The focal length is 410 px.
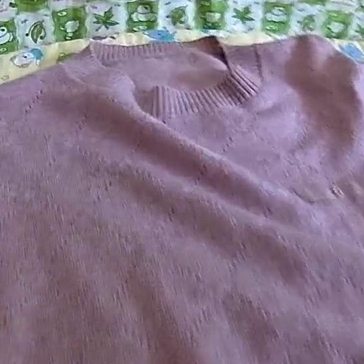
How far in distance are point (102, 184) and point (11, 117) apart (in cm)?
12.6

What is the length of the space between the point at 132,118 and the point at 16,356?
8.09 inches

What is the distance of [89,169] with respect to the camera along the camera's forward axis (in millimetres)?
294

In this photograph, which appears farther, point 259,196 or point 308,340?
point 259,196

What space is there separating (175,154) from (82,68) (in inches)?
6.52

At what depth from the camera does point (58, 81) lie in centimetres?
37.9

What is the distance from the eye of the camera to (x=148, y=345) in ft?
0.65

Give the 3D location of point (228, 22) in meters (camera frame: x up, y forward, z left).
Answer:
(0.204, 0.486, -0.056)

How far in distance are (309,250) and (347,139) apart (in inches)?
5.33

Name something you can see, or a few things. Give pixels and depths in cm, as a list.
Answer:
- mauve knitted sweater (198,275): 23.0 cm

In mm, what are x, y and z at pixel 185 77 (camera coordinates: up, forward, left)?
(105, 399, -3)

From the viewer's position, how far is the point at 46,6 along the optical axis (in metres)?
0.43

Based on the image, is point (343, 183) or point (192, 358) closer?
point (192, 358)

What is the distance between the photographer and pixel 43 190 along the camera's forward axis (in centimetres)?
27.9

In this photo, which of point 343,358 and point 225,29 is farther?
point 225,29

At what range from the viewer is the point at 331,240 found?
0.25m

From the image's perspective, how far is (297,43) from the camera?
1.392 feet

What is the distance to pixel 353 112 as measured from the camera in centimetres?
35.0
